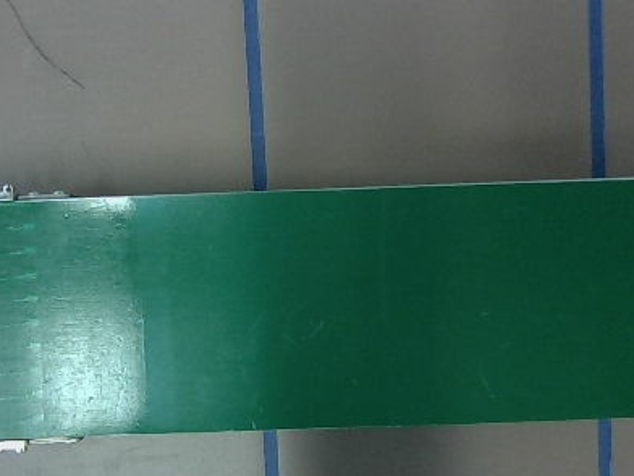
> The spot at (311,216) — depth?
47.2 cm
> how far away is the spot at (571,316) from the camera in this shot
48.0 cm
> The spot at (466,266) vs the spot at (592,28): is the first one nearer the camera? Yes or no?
yes
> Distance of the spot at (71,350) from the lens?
45.8 cm
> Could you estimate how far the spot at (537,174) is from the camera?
55.1 cm
